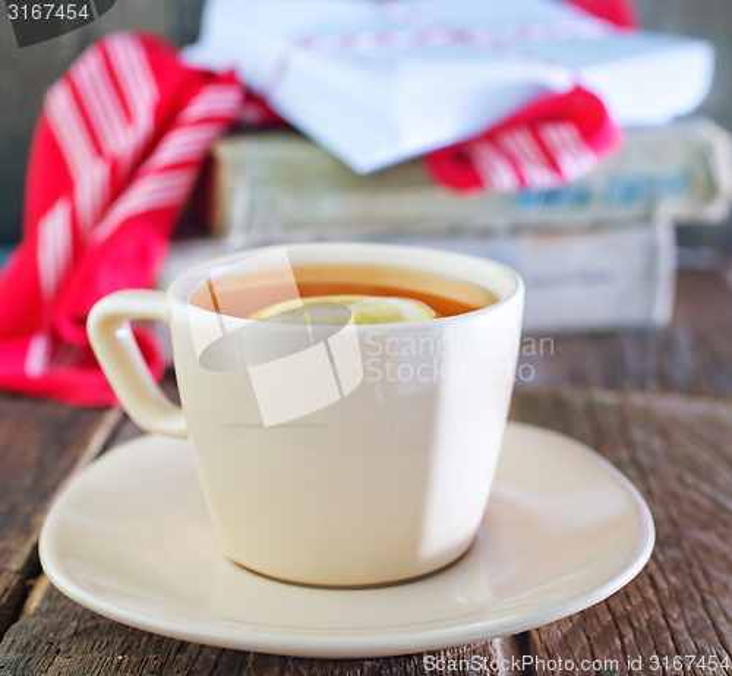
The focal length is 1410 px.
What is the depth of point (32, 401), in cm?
52.6
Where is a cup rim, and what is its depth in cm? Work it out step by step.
Position in the image: (379, 250)
Opposite edges: (183, 271), (523, 283)
Size in pixels = sqrt((523 - 183)^2 + (283 - 271)^2) = 340 px
Real size: about 8.7 cm
Depth = focal length * real size / size in pixels = 1410 * 8.7 / 340 = 36.1 cm
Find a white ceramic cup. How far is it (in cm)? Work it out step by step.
Position in the image: (331, 416)
Opposite edges: (103, 366), (498, 451)
Size in pixels = sqrt((498 - 103)^2 + (451 - 366)^2) = 404 px
Real size: about 9.8 cm
Depth = focal length * real size / size in pixels = 1410 * 9.8 / 404 = 34.2 cm
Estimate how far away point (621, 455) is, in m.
0.462
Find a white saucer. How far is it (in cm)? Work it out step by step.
Position in the image: (224, 603)
Opposite edges: (44, 564), (650, 550)
Size in pixels = sqrt((650 - 44)^2 + (564 - 550)^2) = 606 px
Real size: about 15.0 cm
Depth = focal length * real size / size in pixels = 1410 * 15.0 / 606 = 34.9 cm
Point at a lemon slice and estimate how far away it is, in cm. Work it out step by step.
Position in the image: (346, 310)
Opposite edges: (249, 316), (434, 310)
Size in pixels = sqrt((434 - 249)^2 + (316 - 310)^2) = 185 px
Real size: about 4.6 cm
Depth = focal length * real size / size in pixels = 1410 * 4.6 / 185 = 35.1 cm
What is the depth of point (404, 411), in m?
0.334
